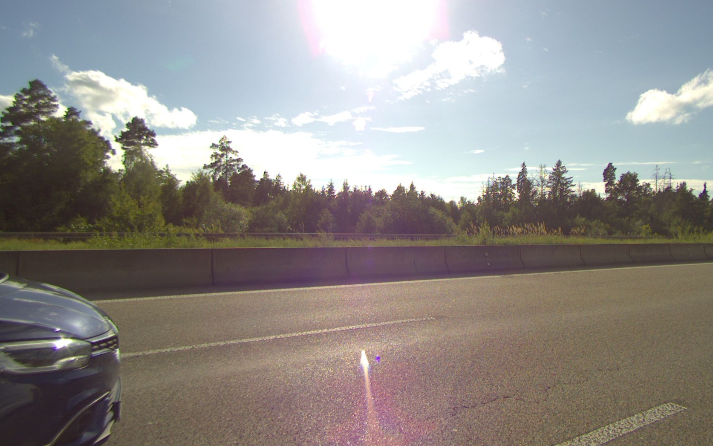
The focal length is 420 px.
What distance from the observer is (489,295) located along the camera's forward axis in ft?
27.6

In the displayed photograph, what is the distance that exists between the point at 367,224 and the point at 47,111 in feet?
146

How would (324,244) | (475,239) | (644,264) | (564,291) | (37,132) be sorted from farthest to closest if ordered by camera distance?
(37,132)
(644,264)
(475,239)
(324,244)
(564,291)

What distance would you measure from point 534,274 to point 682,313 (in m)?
5.17

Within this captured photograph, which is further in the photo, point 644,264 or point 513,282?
point 644,264

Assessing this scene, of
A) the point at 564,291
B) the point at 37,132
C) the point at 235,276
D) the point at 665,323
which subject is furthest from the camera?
the point at 37,132

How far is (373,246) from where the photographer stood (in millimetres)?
12022

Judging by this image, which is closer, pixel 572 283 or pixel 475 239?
pixel 572 283

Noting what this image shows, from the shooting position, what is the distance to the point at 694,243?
2134 centimetres

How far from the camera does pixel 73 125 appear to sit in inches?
2011

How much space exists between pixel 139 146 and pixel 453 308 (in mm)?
61651

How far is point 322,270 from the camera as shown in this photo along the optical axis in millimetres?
11086

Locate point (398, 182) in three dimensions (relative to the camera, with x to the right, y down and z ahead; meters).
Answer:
(7.97, -7.31, 78.73)

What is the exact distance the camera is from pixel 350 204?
79236mm

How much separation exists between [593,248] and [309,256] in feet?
41.4

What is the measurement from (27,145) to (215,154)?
31043 millimetres

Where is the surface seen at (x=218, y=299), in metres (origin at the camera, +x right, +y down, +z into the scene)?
(-2.45, 1.32, 7.59)

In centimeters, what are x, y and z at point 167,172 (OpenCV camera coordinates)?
(-3105, -791, 7003)

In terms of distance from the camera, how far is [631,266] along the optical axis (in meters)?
14.9

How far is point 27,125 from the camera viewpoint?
1893 inches

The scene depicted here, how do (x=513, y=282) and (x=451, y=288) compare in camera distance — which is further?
(x=513, y=282)

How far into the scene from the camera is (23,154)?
49.1 m

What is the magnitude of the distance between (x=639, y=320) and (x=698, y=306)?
2.36 m
